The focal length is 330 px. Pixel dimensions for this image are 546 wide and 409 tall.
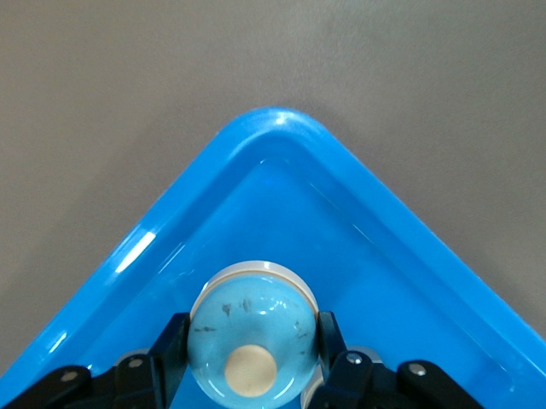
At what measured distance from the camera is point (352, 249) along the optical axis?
202 mm

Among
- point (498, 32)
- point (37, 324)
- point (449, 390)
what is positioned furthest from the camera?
point (37, 324)

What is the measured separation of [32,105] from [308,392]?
9.02 inches

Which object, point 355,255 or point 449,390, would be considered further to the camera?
point 355,255

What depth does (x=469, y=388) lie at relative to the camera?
8.30 inches

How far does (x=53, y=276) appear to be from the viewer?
8.27 inches

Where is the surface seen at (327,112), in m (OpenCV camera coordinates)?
(0.031, -0.056, 0.197)

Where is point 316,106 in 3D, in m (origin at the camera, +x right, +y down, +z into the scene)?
(0.025, -0.060, 0.197)

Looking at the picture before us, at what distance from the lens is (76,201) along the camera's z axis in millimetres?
204

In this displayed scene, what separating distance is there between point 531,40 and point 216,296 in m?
0.226

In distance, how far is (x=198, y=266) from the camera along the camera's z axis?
0.204 m

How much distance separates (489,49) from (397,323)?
0.174 metres

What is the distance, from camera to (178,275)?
0.204 m

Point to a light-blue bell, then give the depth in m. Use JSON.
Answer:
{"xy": [252, 328], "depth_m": 0.123}

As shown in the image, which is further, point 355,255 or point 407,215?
point 355,255

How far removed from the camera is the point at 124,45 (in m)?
0.194

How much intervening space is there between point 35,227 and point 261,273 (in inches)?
6.30

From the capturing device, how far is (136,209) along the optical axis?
0.205 m
